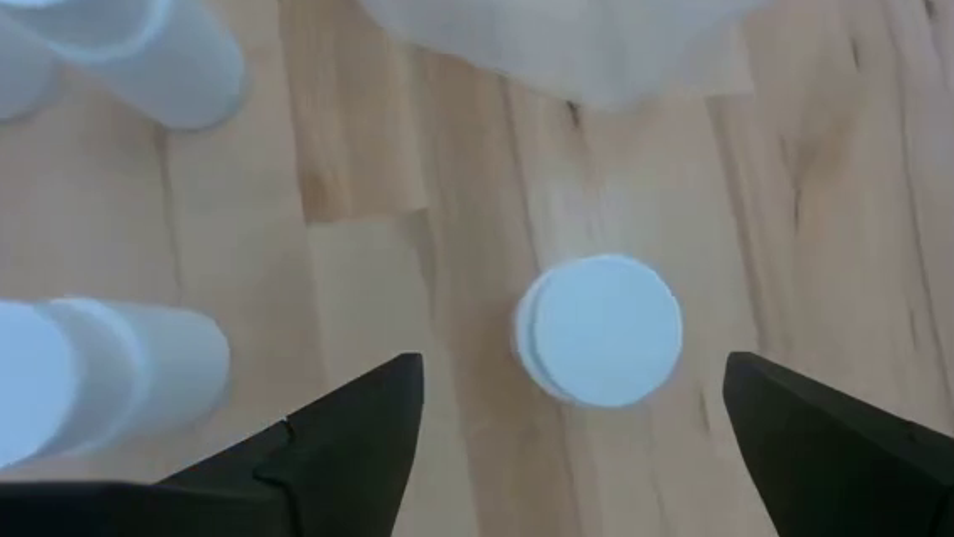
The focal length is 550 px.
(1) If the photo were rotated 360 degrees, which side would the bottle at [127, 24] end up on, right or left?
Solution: Left
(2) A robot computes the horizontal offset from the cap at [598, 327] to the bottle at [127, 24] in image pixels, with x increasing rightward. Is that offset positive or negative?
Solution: Negative
